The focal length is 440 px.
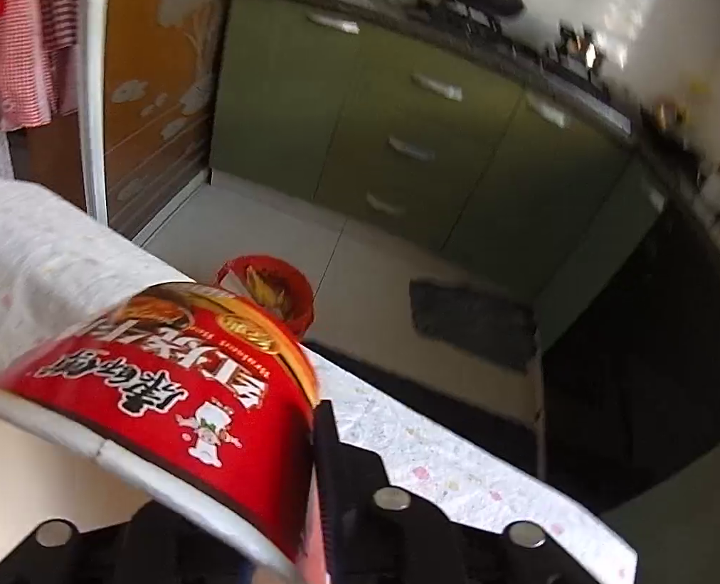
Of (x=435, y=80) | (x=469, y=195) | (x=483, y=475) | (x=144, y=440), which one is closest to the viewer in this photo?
(x=144, y=440)

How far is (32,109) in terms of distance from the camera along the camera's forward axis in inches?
26.58

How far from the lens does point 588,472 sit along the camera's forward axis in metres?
0.853

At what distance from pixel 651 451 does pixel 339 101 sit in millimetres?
1185

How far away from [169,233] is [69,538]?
4.398ft

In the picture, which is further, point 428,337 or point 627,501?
point 428,337

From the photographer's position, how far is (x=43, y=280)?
218 millimetres

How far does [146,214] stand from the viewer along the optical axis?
118.1 centimetres

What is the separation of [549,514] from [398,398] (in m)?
0.920

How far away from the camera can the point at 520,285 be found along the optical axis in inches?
58.06

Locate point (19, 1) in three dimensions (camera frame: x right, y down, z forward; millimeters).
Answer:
(-615, -583, 505)

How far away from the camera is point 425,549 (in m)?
0.062

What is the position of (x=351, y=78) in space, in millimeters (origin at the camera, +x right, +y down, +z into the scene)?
(-5, -607, 1145)

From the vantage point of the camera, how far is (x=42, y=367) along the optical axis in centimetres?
6.8

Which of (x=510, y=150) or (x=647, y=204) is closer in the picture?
(x=647, y=204)

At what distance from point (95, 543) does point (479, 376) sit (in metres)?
1.304

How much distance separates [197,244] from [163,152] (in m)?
0.304

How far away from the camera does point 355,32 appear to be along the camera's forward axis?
105.6cm

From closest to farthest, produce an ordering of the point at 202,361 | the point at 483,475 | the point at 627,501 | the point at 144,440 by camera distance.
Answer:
the point at 144,440 < the point at 202,361 < the point at 483,475 < the point at 627,501

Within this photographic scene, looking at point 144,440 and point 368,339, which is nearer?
point 144,440

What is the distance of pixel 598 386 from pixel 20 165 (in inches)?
64.13

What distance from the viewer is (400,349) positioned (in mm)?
1252

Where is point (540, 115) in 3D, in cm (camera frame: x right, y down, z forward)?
(52.4, -49.2, 109.3)
